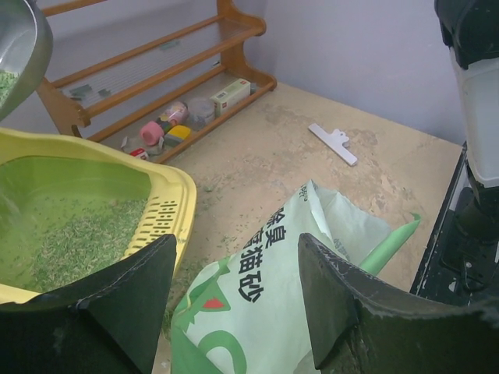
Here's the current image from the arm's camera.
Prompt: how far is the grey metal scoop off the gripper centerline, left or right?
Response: Left by 0.208m.

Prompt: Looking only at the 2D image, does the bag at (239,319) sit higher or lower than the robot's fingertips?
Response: Lower.

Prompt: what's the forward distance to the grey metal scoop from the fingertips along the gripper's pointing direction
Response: 0.221m.

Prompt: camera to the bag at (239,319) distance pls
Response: 0.265m.

